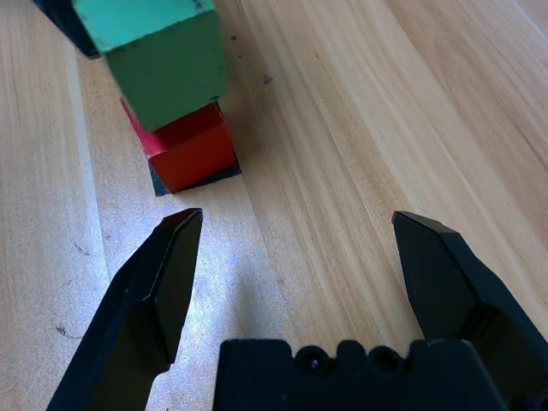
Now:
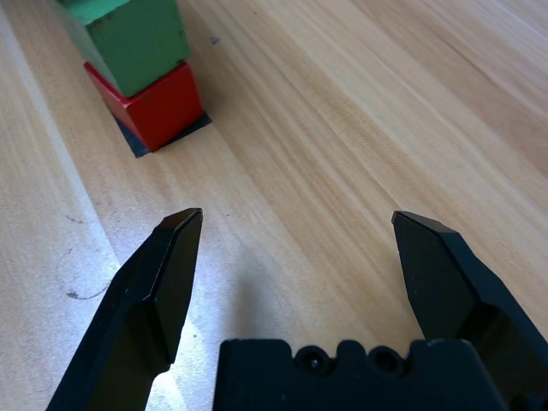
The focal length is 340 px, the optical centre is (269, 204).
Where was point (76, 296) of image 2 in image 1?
[64, 333]
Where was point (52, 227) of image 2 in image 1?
[59, 252]
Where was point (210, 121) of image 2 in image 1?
[240, 171]
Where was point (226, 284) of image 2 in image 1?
[212, 361]
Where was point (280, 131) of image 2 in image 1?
[310, 200]
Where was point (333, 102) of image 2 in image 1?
[375, 178]
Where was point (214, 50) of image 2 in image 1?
[263, 90]
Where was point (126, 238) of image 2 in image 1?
hidden
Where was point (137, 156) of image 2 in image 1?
[157, 194]
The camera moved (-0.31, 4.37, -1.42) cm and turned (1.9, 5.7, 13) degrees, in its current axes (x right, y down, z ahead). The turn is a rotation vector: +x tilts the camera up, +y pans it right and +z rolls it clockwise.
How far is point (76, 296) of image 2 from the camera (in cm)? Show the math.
Match in image 1: (64, 333)
Lens distortion: small
With the camera's turn undone = (64, 333) rotated by (-1.9, -5.7, -13) degrees = (51, 405)
Parallax in y = 405 - 296 = 109 px
Pixels from centre = 405 - 204 = 201 px
Depth = (focal length * move down - pixels from centre * move ahead) / parallax = (340 * 4.37 - 201 * (-1.42)) / 109 = (1485.8 - (-285.42)) / 109 = 1771.22 / 109 = 16.2 cm
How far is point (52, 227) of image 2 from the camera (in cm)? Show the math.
Match in image 1: (59, 252)
Lens distortion: small
With the camera's turn undone = (59, 252) rotated by (-1.9, -5.7, -13) degrees = (27, 321)
Parallax in y = 321 - 227 = 94 px
Pixels from centre = 321 - 204 = 117 px
Depth = (focal length * move down - pixels from centre * move ahead) / parallax = (340 * 4.37 - 117 * (-1.42)) / 94 = (1485.8 - (-166.14)) / 94 = 1651.94 / 94 = 17.6 cm
